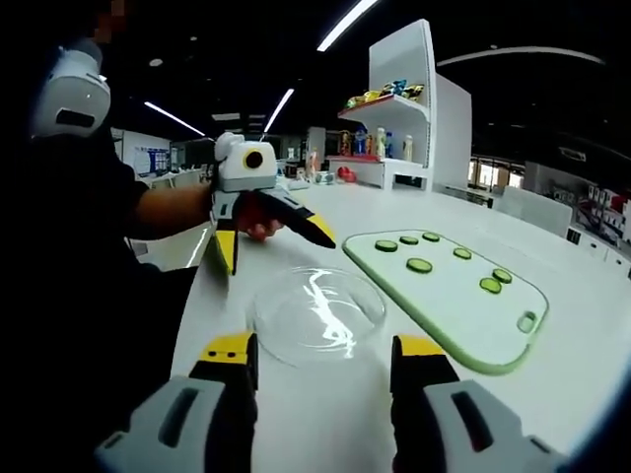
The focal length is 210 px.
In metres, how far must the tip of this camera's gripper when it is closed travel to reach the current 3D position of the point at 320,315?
0.044

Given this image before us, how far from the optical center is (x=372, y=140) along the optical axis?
3.955 feet

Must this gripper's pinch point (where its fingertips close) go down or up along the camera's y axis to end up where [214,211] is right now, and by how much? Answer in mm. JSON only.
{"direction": "up", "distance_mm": 86}

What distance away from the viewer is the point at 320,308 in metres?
0.176

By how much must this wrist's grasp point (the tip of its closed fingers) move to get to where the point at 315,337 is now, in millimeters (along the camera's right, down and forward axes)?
(-20, 19, 16)

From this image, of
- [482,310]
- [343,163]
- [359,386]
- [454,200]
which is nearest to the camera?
[359,386]

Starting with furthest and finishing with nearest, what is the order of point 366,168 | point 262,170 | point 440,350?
point 366,168 → point 262,170 → point 440,350

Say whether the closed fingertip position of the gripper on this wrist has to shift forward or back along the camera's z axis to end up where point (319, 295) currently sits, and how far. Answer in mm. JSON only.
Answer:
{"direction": "forward", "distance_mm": 68}

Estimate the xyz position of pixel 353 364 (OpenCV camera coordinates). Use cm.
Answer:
(1.8, 8.5, 12.0)

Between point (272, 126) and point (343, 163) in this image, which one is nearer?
point (343, 163)

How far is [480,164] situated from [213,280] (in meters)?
6.498

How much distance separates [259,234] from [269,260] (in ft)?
0.192

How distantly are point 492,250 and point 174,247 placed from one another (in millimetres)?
2846

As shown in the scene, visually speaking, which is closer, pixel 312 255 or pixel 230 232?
pixel 230 232

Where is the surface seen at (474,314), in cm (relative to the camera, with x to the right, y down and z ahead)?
(14.1, 7.3, 15.0)

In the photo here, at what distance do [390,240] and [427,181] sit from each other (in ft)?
3.413

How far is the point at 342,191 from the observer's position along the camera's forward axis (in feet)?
2.839

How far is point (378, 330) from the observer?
0.151 meters

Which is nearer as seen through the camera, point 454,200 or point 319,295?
point 319,295

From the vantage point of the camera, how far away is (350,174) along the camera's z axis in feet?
3.757

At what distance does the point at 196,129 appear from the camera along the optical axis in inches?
203.01

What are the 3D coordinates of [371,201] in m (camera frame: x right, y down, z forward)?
(0.151, -0.122, 0.678)

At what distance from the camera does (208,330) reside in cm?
13.6

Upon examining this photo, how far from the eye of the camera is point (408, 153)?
3.733 ft

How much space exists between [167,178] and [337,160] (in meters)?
5.992

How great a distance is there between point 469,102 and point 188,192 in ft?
14.089

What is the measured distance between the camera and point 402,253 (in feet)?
0.907
